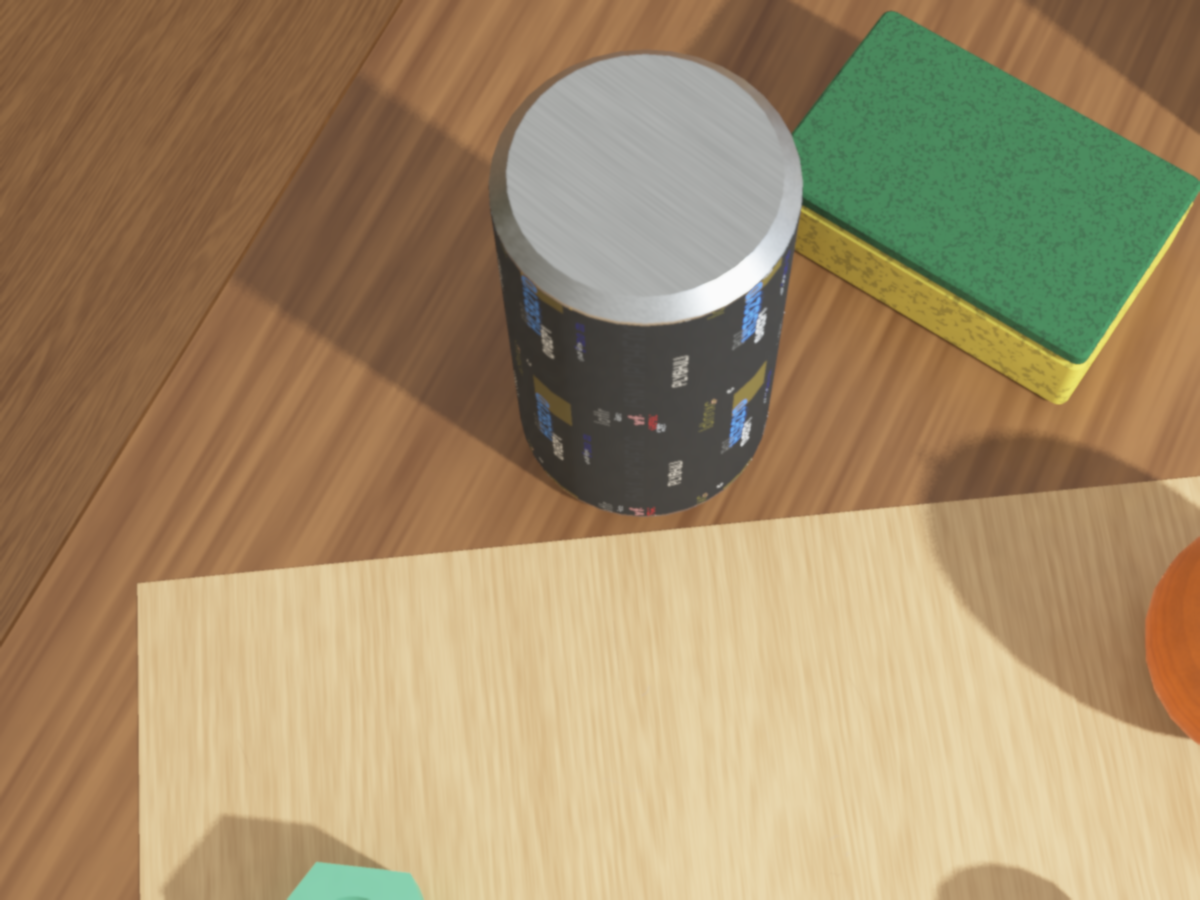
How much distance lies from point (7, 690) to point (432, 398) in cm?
13.2

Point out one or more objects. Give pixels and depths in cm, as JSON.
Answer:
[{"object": "sponge", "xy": [981, 204], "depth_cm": 49.5}]

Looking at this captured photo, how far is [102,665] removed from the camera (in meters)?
0.485

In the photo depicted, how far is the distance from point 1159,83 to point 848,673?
0.199 m

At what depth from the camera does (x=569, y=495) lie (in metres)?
0.500

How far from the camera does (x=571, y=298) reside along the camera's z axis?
1.275ft

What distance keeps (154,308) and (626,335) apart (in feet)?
3.877

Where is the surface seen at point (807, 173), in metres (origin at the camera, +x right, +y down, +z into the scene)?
(0.054, -0.073, 0.499)

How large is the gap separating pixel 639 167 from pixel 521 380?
0.262 feet

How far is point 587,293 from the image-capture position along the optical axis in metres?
0.387

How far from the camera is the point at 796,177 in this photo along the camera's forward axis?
0.398m

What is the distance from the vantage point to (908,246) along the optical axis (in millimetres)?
491

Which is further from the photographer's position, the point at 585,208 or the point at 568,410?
the point at 568,410

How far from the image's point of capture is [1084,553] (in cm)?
49.1

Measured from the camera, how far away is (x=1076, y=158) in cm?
49.9

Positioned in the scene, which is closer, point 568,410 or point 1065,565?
point 568,410

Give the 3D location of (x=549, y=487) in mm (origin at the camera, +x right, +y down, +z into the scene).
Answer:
(-13, 10, 501)

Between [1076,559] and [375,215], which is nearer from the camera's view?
[1076,559]
